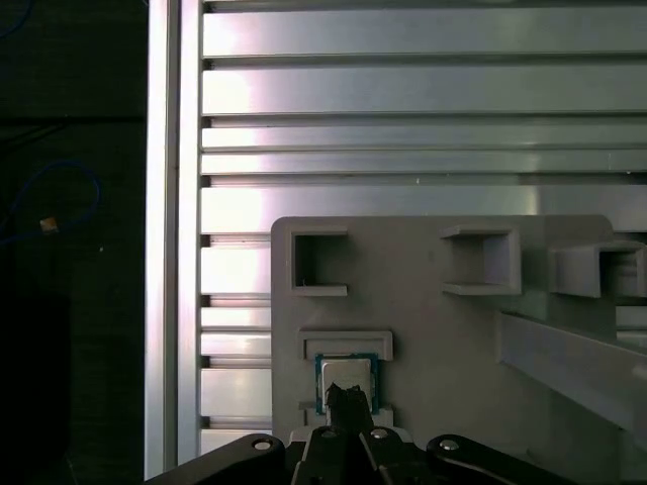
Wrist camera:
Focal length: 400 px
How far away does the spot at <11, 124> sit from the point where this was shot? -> 0.974 m
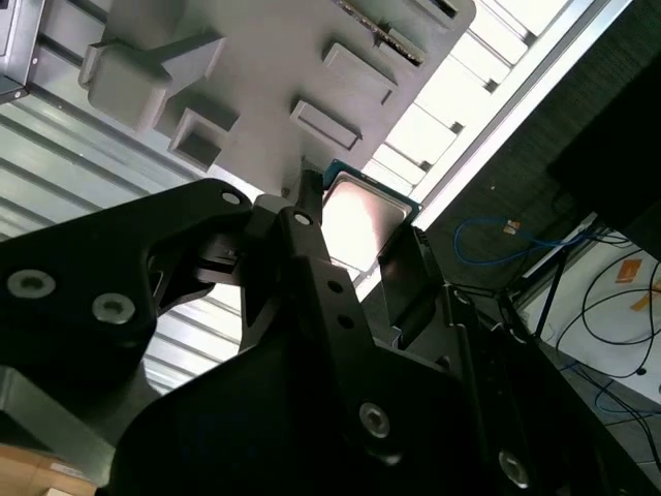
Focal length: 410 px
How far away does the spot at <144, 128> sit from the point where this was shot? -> 0.191 m
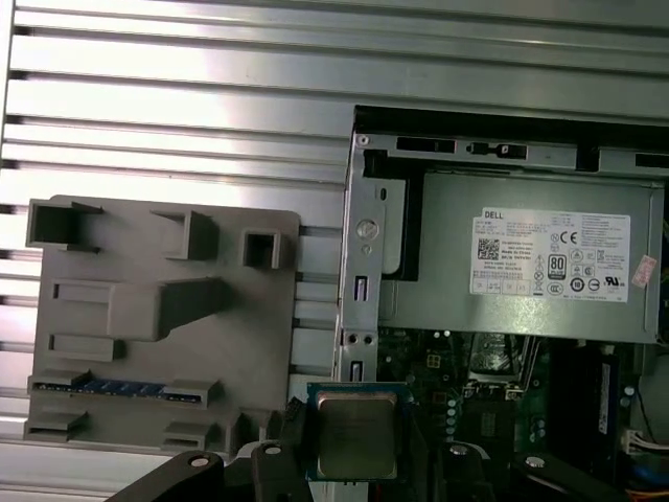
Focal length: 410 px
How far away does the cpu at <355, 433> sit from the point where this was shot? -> 0.149 m
